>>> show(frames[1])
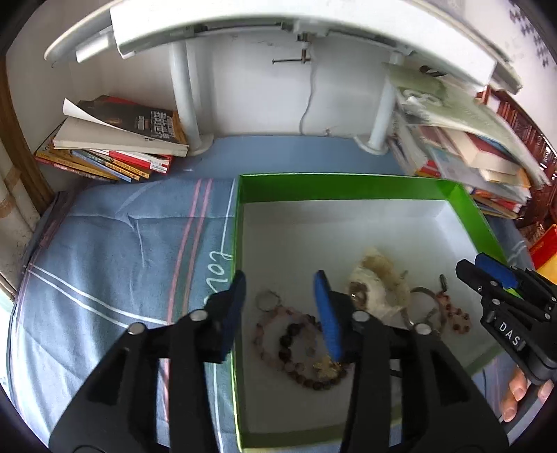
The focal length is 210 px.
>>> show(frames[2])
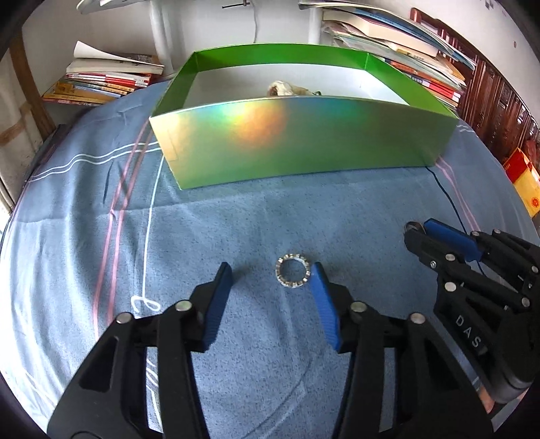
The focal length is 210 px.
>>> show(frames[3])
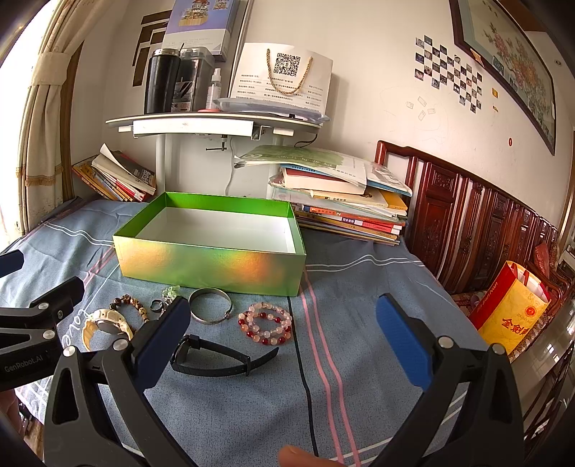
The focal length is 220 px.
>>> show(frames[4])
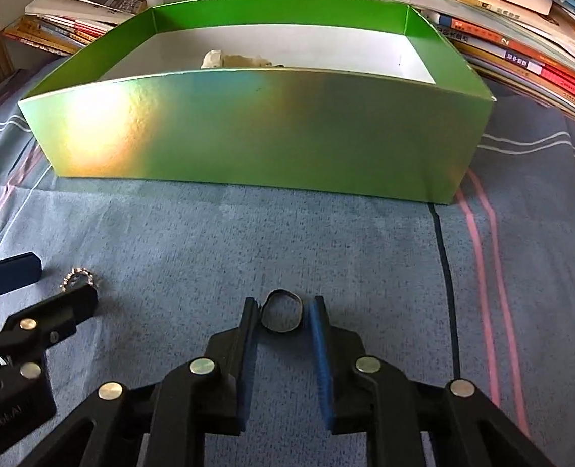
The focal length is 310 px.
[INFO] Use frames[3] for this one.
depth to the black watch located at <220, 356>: 0.20 meters.
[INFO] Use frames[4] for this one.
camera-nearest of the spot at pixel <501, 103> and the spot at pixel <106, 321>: The spot at pixel <106, 321>.
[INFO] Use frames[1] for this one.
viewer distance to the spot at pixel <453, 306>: 0.16 meters.
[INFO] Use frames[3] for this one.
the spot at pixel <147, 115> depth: 0.33 meters.
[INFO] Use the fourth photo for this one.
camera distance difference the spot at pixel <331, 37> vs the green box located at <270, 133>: 0.12 meters.
